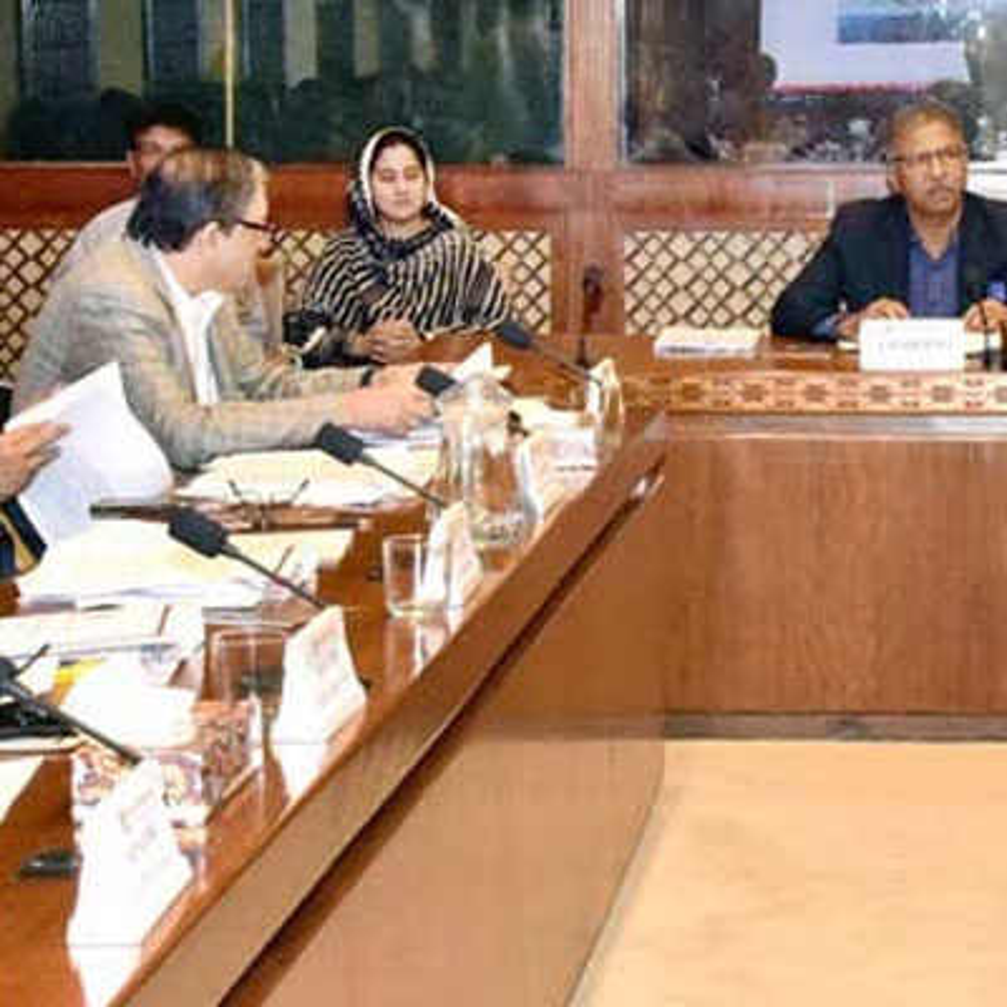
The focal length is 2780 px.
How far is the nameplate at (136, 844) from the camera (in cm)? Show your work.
Opposite edges: (145, 763), (124, 947)
True size across the view ≈ 12.0 cm
Size in the image = √((145 - 124)² + (947 - 763)²) = 185 px
Distance from the camera = focal length · true size / size in the image = 2780 · 12.0 / 185 = 180.3 cm
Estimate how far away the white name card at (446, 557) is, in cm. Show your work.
Opposite edges: (461, 503), (445, 612)
True size across the view ≈ 11.8 cm
Size in the image = √((461 - 445)² + (612 - 503)²) = 110 px
Distance from the camera = focal length · true size / size in the image = 2780 · 11.8 / 110 = 298.2 cm
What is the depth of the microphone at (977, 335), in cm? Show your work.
Opposite edges: (987, 282), (988, 370)
True size across the view ≈ 17.2 cm
Size in the image = √((988 - 987)² + (370 - 282)²) = 88 px
Distance from the camera = focal length · true size / size in the image = 2780 · 17.2 / 88 = 543.4 cm
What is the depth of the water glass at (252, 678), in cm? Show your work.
Opposite edges: (264, 626), (264, 733)
True size across the view ≈ 9.2 cm
Size in the image = 733 - 626 = 107 px
Distance from the camera = focal length · true size / size in the image = 2780 · 9.2 / 107 = 239.0 cm
